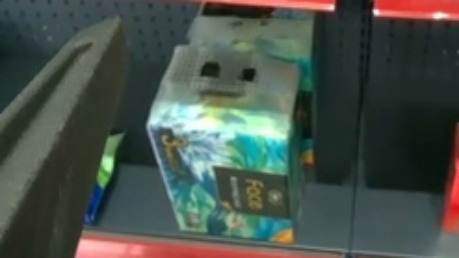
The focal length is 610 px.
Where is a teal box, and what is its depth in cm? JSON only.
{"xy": [222, 110], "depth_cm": 57.1}
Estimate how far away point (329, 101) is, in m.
0.770
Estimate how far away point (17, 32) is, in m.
0.829
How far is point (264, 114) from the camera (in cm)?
56.9
